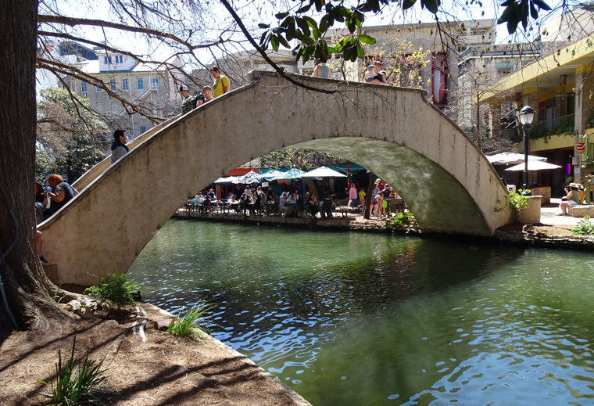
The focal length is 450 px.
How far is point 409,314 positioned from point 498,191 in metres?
8.35

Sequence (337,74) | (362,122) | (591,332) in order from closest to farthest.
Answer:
(591,332), (362,122), (337,74)

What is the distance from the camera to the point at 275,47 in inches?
177

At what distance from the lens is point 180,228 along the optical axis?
23625 mm

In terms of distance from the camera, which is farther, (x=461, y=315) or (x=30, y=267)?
(x=461, y=315)

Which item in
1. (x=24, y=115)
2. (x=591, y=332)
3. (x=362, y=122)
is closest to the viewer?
(x=24, y=115)

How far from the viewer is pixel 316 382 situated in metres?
5.64

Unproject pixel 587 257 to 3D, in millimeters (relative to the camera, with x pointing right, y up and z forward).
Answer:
(7729, -1456, 12023)

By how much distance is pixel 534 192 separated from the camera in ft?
72.5

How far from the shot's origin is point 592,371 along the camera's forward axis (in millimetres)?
5809

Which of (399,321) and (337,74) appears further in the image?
(337,74)

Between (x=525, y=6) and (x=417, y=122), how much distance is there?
351 inches

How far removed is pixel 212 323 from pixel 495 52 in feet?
89.6

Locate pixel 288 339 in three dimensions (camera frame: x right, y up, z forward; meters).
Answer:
(-0.14, -2.15, 7.14)

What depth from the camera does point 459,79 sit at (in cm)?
2988

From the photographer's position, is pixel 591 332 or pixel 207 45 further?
pixel 207 45

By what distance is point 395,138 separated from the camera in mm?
11797

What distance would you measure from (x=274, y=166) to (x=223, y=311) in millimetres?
18844

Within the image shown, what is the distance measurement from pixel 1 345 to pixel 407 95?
1045cm

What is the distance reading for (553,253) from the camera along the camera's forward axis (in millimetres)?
12828

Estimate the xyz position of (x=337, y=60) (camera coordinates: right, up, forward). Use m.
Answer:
(2.25, 7.96, 25.27)

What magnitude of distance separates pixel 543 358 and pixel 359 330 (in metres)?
2.68

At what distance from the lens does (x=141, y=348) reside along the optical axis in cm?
455
